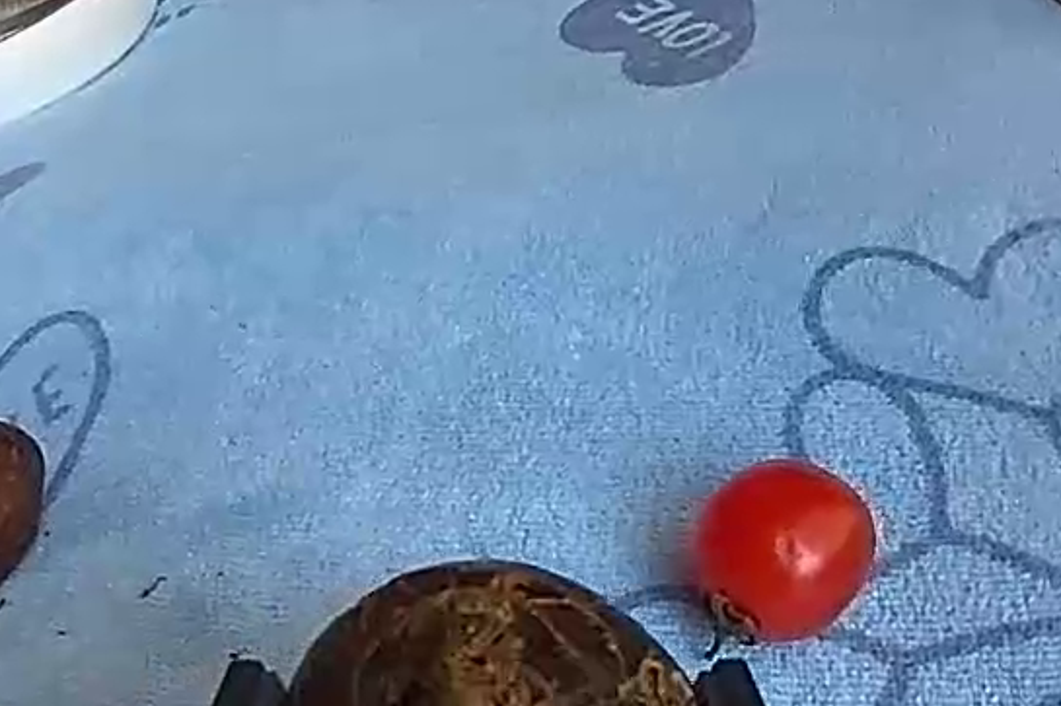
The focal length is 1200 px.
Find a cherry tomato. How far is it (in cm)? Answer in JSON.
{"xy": [783, 545], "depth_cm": 17.3}
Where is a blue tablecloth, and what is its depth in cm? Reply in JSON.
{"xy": [493, 212], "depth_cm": 29.1}
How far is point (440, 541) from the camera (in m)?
0.214
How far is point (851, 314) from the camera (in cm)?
23.7
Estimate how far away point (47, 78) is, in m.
0.403
